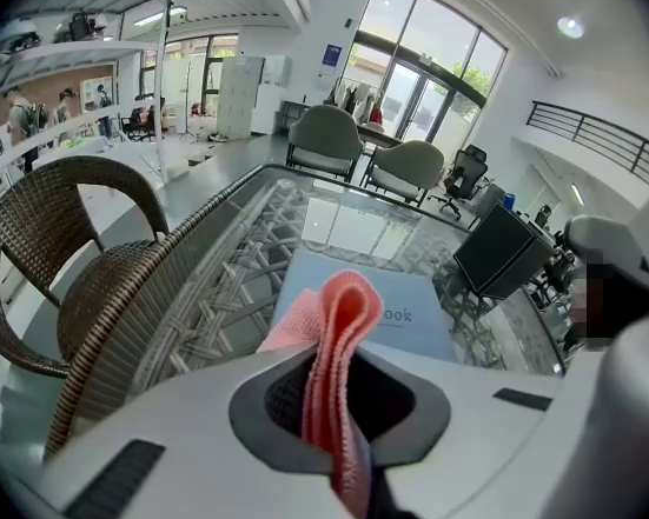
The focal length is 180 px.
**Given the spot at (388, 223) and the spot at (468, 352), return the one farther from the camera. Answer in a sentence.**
Seen from the camera, of the spot at (388, 223) and the spot at (468, 352) the further one is the spot at (388, 223).

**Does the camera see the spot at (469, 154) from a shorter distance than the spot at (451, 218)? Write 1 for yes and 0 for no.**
1

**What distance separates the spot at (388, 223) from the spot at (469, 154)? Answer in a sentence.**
The distance from the spot at (388, 223) to the spot at (469, 154) is 2.82 m.

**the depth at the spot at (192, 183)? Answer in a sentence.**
The depth of the spot at (192, 183) is 1.41 m.

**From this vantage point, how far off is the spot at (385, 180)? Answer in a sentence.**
The camera is separated from the spot at (385, 180) by 1.18 m.

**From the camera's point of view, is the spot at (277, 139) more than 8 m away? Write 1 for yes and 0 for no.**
0

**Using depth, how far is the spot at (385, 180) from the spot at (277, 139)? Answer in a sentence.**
As the crow flies, the spot at (385, 180) to the spot at (277, 139) is 3.09 m.

